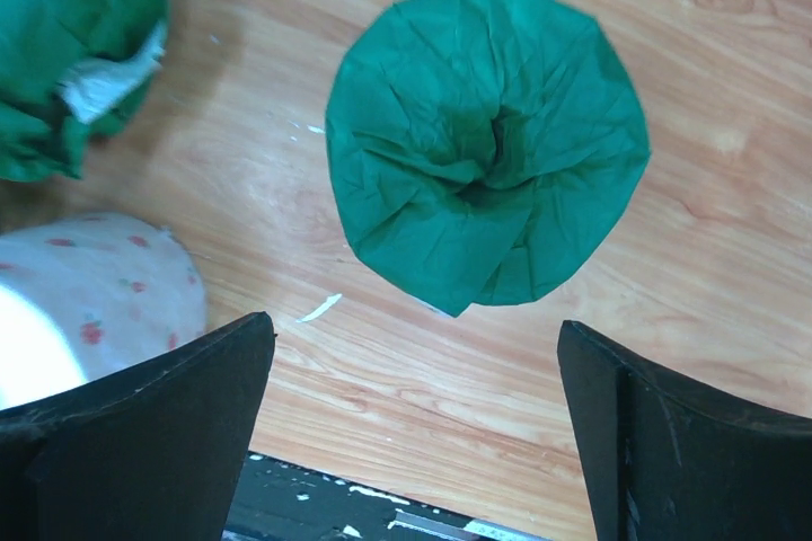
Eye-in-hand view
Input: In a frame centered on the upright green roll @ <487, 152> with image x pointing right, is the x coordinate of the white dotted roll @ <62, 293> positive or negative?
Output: Negative
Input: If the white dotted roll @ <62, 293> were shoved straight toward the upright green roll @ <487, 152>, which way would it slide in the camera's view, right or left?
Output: Right
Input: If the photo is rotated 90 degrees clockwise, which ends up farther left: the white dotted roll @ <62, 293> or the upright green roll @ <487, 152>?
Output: The white dotted roll
